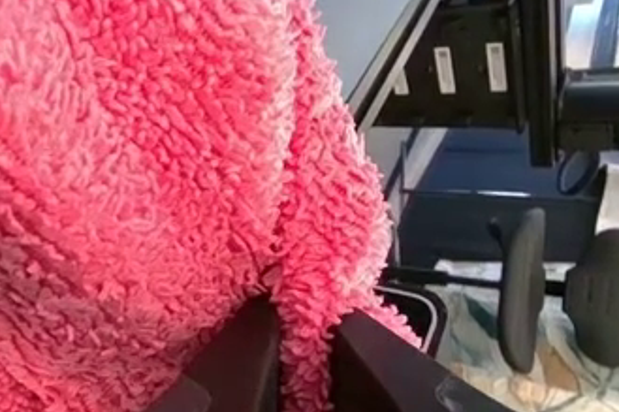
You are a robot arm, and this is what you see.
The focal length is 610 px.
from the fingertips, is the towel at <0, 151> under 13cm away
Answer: yes
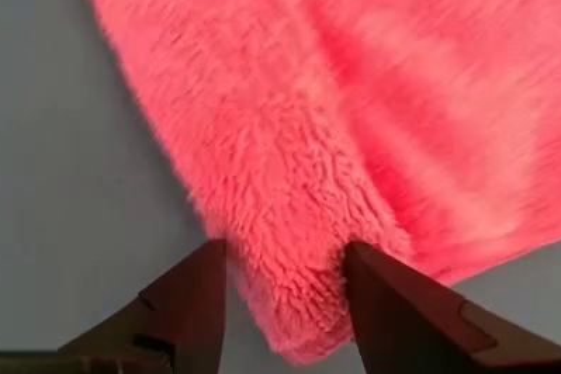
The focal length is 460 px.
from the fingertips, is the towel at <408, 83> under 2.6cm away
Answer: no
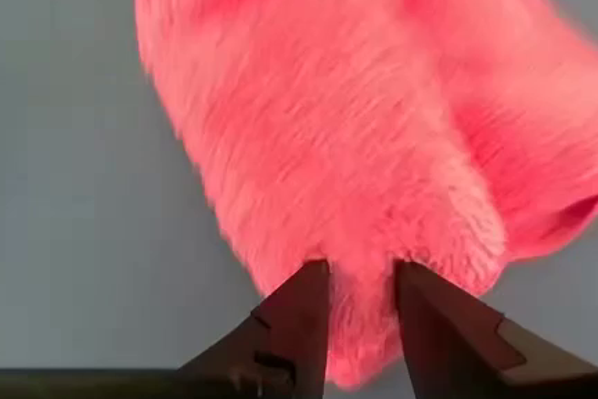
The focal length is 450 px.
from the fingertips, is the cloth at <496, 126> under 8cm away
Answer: yes
